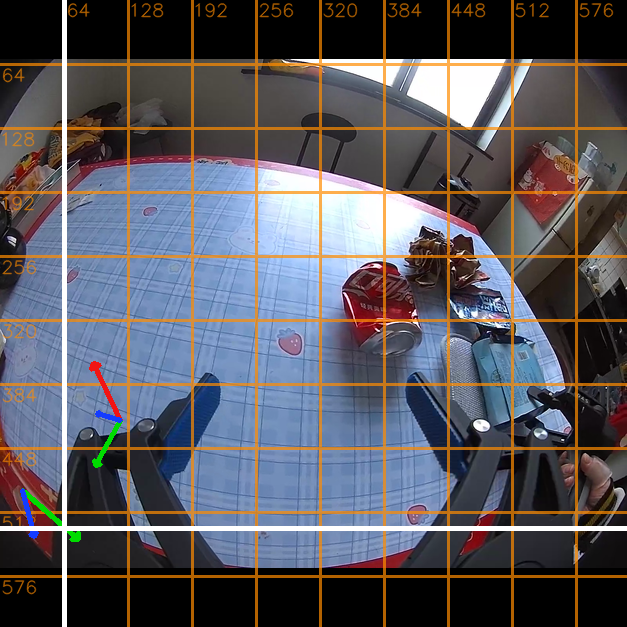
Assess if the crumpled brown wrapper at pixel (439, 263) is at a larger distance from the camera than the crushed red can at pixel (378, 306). Yep.
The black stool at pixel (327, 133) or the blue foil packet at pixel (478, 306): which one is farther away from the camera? The black stool.
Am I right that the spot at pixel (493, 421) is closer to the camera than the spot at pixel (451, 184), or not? Yep.
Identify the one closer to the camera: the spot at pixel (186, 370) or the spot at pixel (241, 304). The spot at pixel (186, 370).
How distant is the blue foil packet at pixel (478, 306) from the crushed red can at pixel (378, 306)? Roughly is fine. 20 cm.
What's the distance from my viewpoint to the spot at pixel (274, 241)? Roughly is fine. 32 cm.
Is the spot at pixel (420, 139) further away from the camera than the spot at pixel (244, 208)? Yep.
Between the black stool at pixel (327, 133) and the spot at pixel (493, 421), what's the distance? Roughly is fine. 114 cm.
